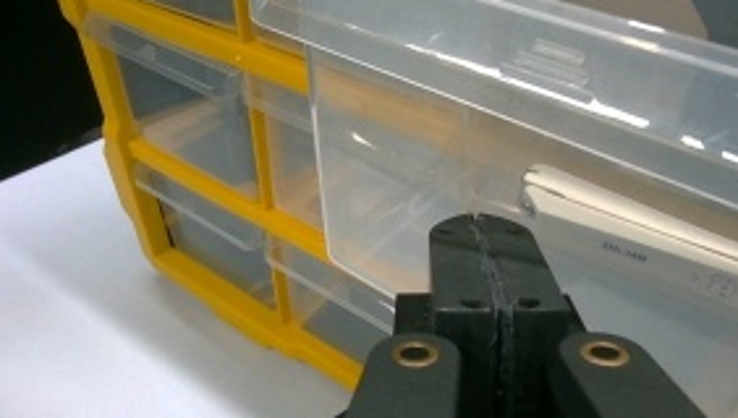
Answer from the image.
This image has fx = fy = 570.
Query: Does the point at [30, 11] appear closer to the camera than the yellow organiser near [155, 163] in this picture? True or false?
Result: False
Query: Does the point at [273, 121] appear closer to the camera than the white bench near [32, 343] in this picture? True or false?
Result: True
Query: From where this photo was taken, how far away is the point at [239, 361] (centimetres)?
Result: 38.7 cm
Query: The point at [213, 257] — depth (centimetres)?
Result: 40.8 cm
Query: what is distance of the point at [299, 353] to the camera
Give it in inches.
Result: 14.5 in
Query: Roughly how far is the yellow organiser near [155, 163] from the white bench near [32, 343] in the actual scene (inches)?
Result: 6.1 in
